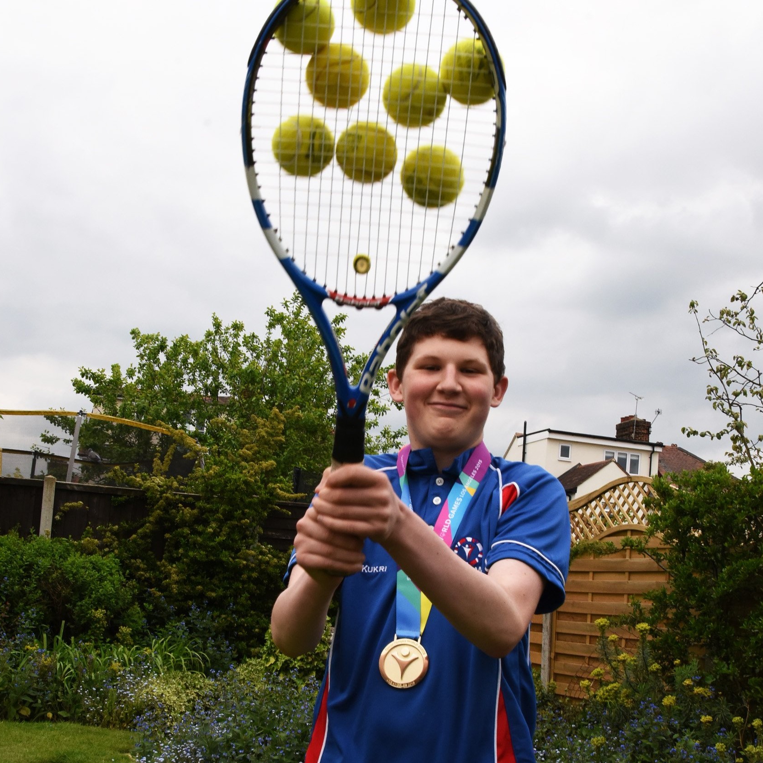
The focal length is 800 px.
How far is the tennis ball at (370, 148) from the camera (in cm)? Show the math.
Edges: (335, 152), (397, 152)
Real size ≈ 14.1 cm
Size in the image = 397 − 335 = 62 px
Distance = focal length × real size / size in the image = 800 × 14.1 / 62 = 181.9 cm
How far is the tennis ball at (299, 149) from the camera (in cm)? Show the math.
Edges: (271, 145), (334, 145)
Real size ≈ 14.3 cm
Size in the image = 334 − 271 = 63 px
Distance = focal length × real size / size in the image = 800 × 14.3 / 63 = 181.6 cm
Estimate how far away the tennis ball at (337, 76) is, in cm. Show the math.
Edges: (337, 43), (337, 108)
Real size ≈ 14.8 cm
Size in the image = 108 − 43 = 65 px
Distance = focal length × real size / size in the image = 800 × 14.8 / 65 = 182.2 cm
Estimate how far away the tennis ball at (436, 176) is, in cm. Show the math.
Edges: (400, 176), (464, 176)
Real size ≈ 14.7 cm
Size in the image = 464 − 400 = 64 px
Distance = focal length × real size / size in the image = 800 × 14.7 / 64 = 183.8 cm
